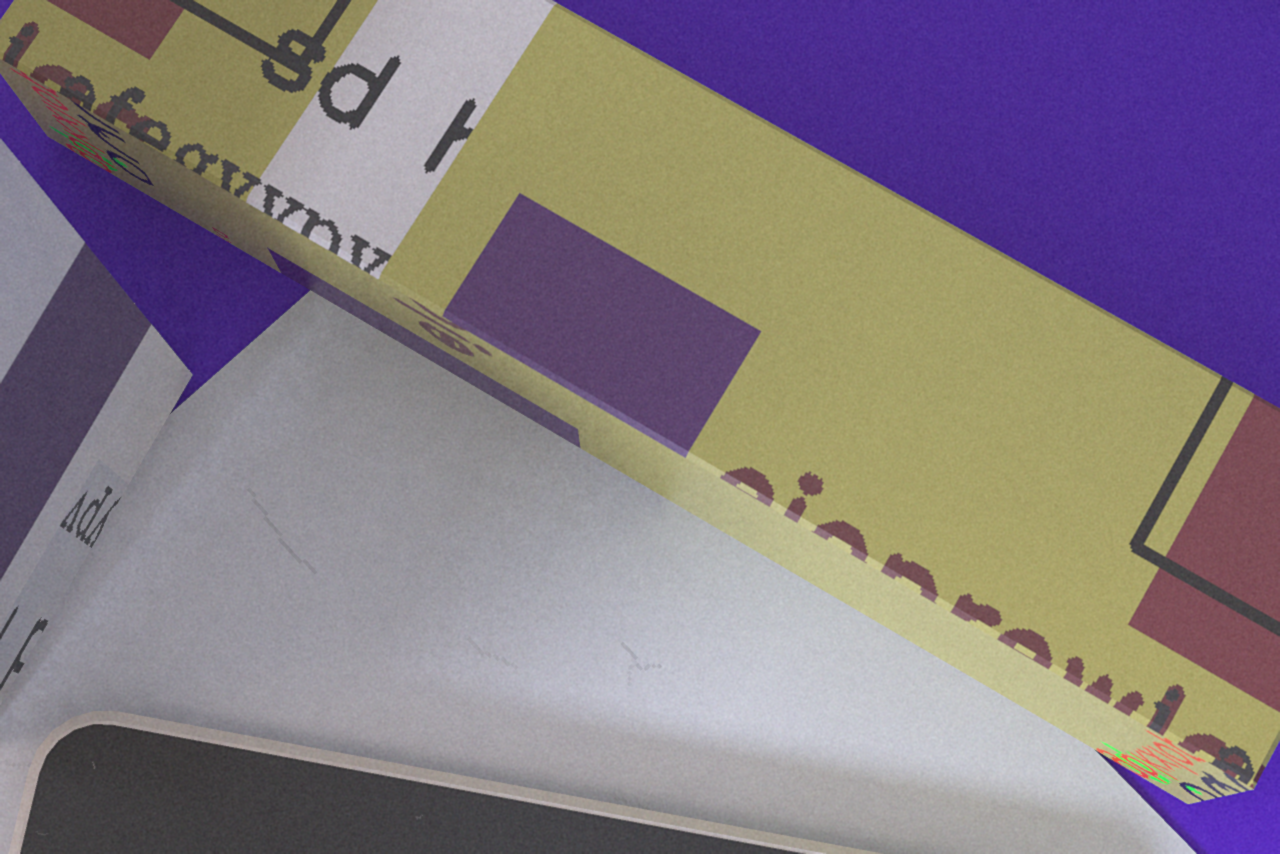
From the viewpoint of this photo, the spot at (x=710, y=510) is 0.32 metres away.
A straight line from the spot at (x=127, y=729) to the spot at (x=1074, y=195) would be 0.16 metres long.
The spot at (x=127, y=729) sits 0.31 metres from the camera.
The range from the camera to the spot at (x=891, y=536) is 0.29 metres.
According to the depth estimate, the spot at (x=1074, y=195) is 0.34 metres from the camera.
